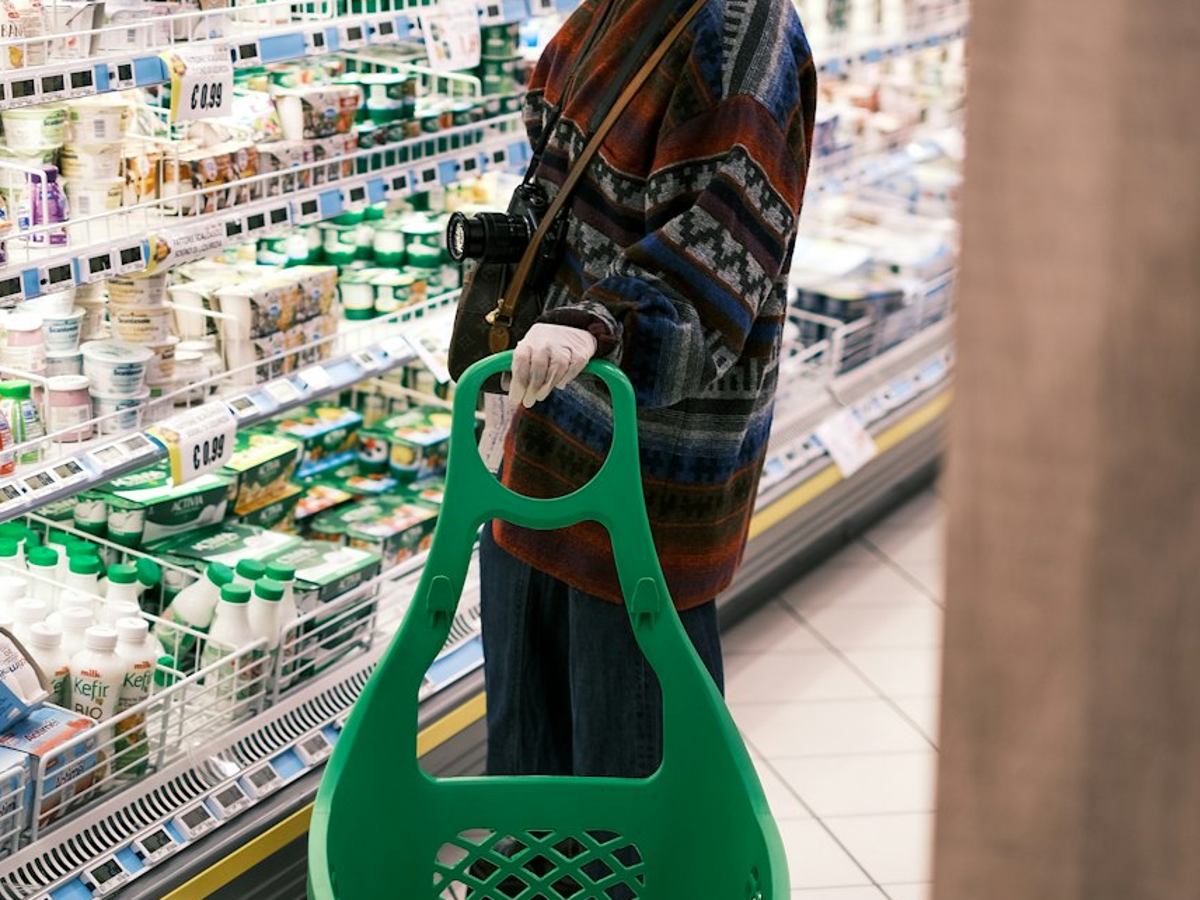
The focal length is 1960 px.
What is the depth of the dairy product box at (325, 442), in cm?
392.2
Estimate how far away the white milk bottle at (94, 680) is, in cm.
290.4
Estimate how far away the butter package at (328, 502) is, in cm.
375.8
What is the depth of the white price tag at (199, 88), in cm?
305.1
